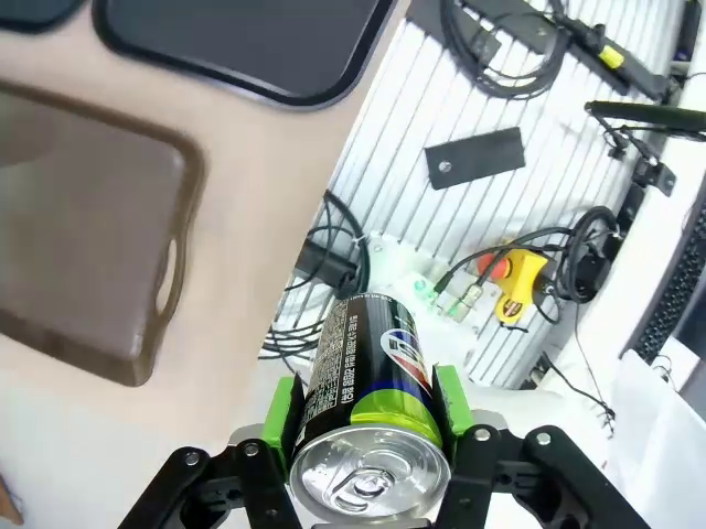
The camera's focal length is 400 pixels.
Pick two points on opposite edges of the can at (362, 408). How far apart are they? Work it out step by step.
Physical size ≈ 4.2 cm
Opposite edges: (305, 408), (435, 408)
Apparent size = 435 - 305 = 130 px
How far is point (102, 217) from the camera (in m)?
0.336
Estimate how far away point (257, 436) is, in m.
0.107
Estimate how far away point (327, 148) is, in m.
0.356
